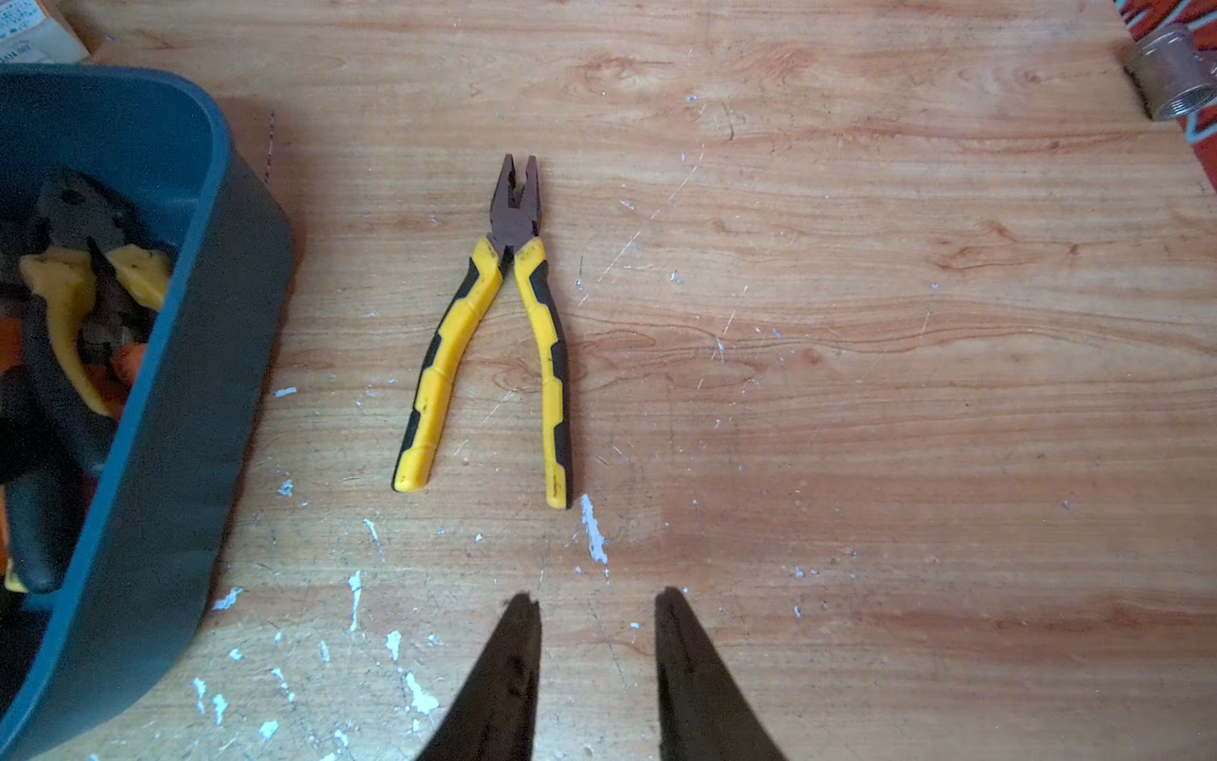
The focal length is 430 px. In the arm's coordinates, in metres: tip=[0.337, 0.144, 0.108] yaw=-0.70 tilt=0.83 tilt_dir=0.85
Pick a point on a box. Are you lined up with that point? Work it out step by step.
Box: pixel (197, 396)
Where the gripper would land, going straight down: (594, 582)
Error right in the image ≈ -0.150 m
Error up in the image ≈ 0.062 m
Image right, in the arm's axes = (cos(yaw), sin(yaw)) = (cos(-0.70), sin(-0.70)) = (0.765, -0.644)
Image up, in the arm's axes = (-sin(yaw), cos(yaw)) = (0.644, 0.765)
Move = error right × image right + error up × image up = -0.150 × (0.765, -0.644) + 0.062 × (0.644, 0.765) = (-0.075, 0.144) m
Goal = tip + move = (0.337, 0.144) + (-0.075, 0.144) = (0.262, 0.288) m
Distance to move = √((-0.075)² + 0.144²) = 0.162 m
Lined up (within 0.02 m)? 0.162 ≥ 0.02, so no
